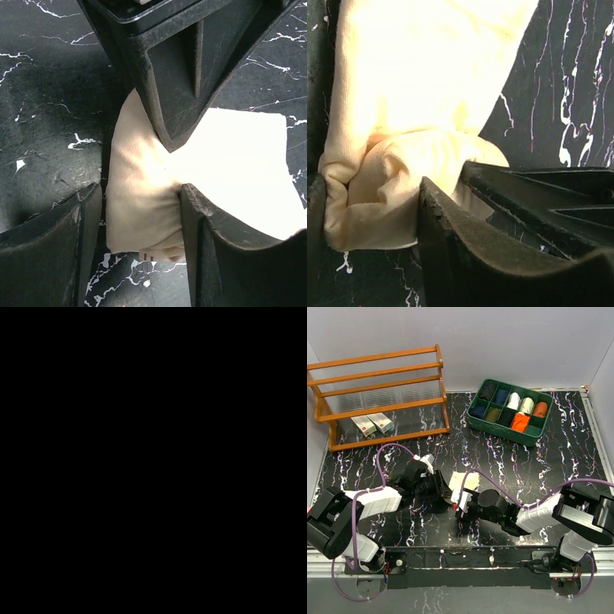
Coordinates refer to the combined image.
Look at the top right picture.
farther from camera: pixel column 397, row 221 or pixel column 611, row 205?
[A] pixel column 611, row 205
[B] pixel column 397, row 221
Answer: A
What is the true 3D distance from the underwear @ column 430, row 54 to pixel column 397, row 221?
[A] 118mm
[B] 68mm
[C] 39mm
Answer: B
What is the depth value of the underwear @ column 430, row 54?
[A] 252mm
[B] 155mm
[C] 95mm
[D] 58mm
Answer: B
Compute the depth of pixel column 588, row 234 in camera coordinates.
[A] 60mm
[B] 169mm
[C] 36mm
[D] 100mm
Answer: B
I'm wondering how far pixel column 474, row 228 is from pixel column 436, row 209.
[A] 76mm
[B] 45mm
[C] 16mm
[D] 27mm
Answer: C
